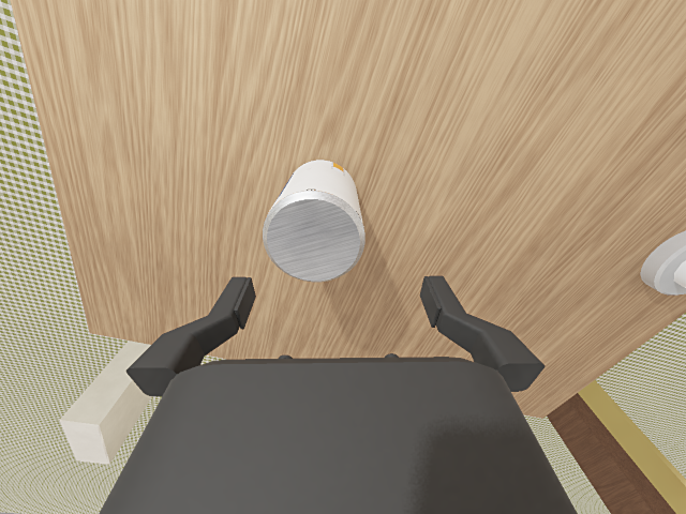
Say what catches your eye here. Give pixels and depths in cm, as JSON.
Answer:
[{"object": "can", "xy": [315, 224], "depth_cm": 17.7}]

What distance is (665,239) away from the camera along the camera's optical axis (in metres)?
0.313

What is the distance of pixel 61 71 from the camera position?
0.220 meters

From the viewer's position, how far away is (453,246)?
315 mm

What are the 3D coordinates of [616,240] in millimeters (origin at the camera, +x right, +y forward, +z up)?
(330, 313, 20)

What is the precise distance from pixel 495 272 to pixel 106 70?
45.1cm

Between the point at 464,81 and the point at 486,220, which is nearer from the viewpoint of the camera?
the point at 464,81

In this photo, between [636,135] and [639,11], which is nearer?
[639,11]

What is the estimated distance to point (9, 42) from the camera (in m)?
0.759

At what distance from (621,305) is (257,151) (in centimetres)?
52.1

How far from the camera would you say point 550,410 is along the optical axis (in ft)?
1.669

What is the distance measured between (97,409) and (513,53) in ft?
5.112

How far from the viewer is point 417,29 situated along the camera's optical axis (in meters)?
0.210

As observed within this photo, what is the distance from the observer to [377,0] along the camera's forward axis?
0.200 metres

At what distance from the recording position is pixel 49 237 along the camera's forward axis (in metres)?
1.084

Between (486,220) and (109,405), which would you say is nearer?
(486,220)

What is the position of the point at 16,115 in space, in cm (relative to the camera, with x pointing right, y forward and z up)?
(-107.3, 85.4, 46.7)

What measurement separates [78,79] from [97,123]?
0.111 feet
